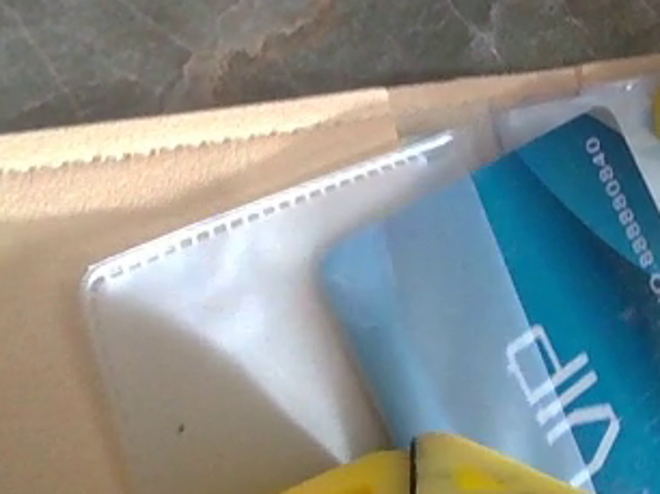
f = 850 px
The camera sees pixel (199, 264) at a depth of 3.6 in.
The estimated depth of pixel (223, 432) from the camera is 3.5 in.
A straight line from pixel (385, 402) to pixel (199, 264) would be 1.1 in long.
